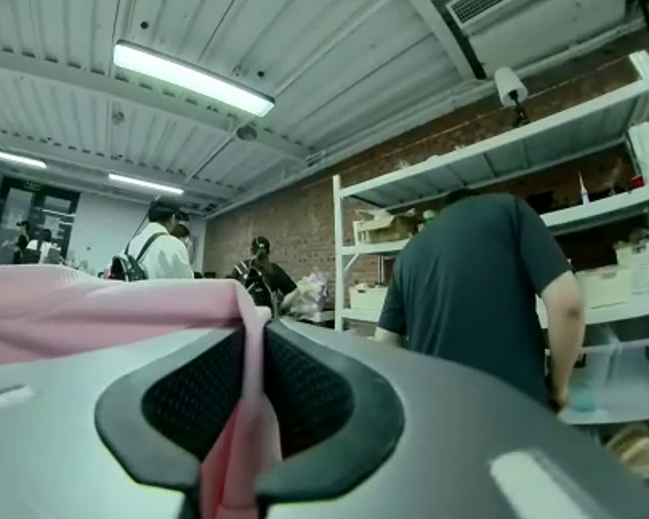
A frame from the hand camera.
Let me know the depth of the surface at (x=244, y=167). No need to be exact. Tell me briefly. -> The depth is 11ft.
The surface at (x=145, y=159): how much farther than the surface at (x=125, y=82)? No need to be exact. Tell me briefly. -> 5ft.
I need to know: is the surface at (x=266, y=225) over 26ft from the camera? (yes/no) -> No.
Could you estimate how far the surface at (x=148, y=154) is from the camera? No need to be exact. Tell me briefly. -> Roughly 9ft.
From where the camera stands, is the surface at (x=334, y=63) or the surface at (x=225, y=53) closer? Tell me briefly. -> the surface at (x=225, y=53)
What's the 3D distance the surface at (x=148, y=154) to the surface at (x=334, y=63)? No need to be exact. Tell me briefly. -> Roughly 9ft.
